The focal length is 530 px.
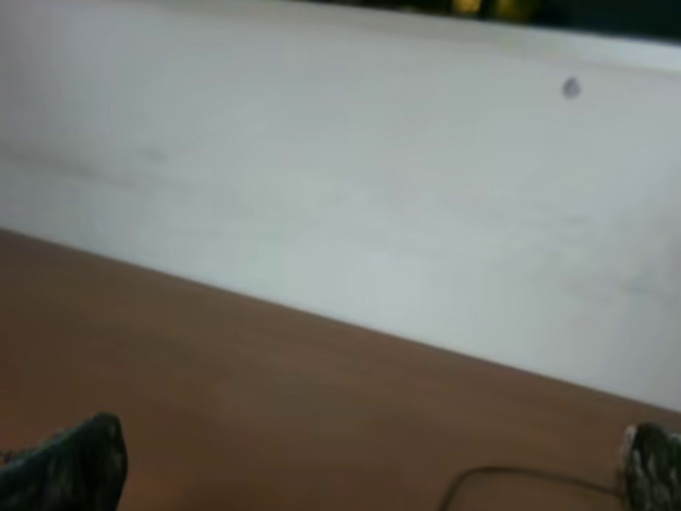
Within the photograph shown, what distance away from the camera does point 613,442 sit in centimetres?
51.5

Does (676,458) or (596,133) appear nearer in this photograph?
(676,458)

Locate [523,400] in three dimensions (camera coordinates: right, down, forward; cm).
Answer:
(20.5, 16.2, 57.3)

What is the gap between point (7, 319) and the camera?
0.621 metres

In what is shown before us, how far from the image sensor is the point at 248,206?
71.9 centimetres

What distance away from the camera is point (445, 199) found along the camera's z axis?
0.617 meters

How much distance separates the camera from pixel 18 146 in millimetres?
840

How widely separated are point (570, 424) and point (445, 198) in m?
0.285

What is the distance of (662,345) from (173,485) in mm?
522

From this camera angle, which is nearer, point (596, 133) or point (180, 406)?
point (180, 406)

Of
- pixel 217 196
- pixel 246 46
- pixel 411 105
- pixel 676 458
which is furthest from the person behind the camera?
pixel 217 196

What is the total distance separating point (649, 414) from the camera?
1.870 ft

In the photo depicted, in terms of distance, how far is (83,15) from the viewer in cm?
73.4

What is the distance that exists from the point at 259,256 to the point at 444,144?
0.296 metres

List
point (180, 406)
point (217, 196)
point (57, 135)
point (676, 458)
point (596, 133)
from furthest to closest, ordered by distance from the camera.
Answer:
point (57, 135), point (217, 196), point (596, 133), point (180, 406), point (676, 458)

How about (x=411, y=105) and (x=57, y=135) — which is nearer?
(x=411, y=105)

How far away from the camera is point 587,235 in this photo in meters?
0.568

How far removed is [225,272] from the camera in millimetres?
761

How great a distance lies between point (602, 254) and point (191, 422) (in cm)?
46.1

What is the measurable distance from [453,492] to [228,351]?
0.295 meters

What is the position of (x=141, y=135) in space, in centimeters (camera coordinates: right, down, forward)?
(-27.5, -16.8, 75.2)

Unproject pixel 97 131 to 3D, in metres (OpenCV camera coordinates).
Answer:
(-0.346, -0.178, 0.778)

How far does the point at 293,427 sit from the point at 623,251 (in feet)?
1.306
